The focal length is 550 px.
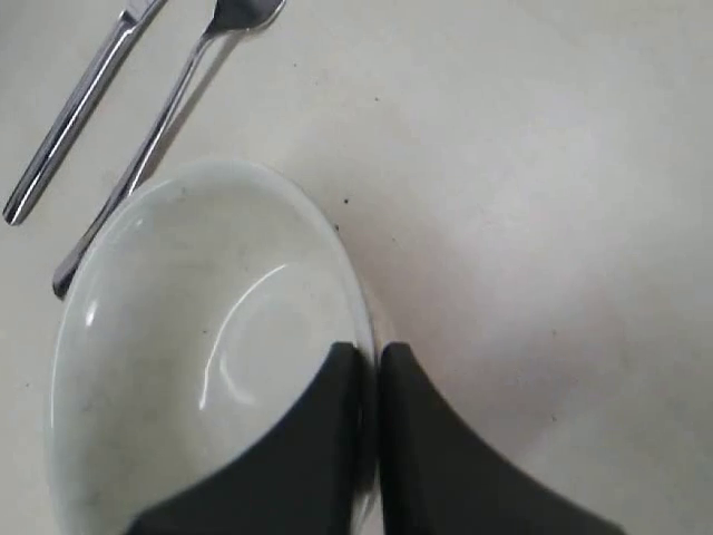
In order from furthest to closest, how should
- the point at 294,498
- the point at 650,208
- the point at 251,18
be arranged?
the point at 251,18
the point at 650,208
the point at 294,498

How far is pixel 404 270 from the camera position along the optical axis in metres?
0.185

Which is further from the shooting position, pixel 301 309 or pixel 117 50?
pixel 117 50

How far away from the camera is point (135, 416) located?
6.81 inches

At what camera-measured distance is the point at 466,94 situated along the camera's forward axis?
0.583 feet

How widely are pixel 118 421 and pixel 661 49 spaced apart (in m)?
0.193

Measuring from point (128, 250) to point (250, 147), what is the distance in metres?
0.066

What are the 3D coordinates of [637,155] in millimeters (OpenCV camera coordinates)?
(80, -26, 157)

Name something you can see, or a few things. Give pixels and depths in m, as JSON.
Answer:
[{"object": "off-white bowl", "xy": [202, 347], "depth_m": 0.184}]

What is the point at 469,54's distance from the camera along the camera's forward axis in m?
0.178

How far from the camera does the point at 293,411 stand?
8.6cm

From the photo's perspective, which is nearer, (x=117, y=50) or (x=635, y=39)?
(x=635, y=39)

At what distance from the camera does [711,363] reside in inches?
5.89

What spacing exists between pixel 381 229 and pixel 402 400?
10.4 centimetres

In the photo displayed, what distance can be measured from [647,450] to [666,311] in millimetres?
39

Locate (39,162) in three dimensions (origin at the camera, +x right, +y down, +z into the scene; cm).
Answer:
(-14.6, -3.9, 25.6)

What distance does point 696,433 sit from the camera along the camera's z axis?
15.1 cm

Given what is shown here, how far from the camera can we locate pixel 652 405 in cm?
15.5
